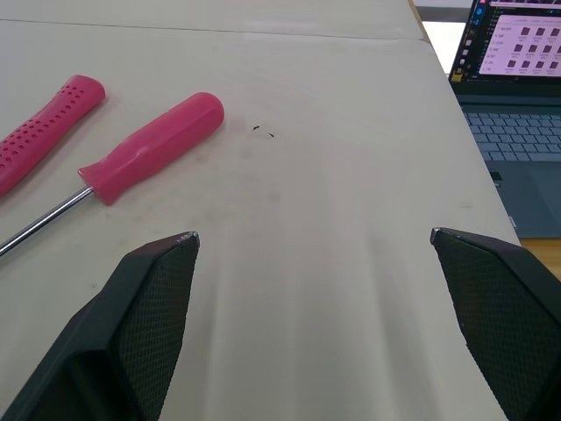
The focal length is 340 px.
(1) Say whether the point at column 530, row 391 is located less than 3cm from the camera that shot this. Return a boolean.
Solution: false
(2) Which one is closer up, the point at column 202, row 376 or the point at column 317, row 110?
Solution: The point at column 202, row 376 is nearer the lens.
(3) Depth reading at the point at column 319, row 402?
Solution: I'd say 12.2cm.
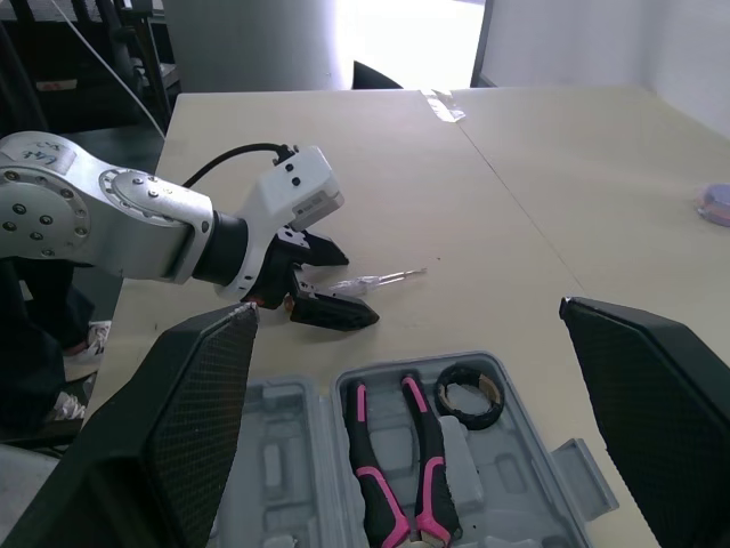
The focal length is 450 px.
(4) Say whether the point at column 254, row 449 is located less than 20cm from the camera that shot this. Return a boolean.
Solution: false
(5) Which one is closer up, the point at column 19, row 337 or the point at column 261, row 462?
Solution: The point at column 261, row 462 is nearer the lens.
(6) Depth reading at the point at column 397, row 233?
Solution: I'd say 44.3cm.
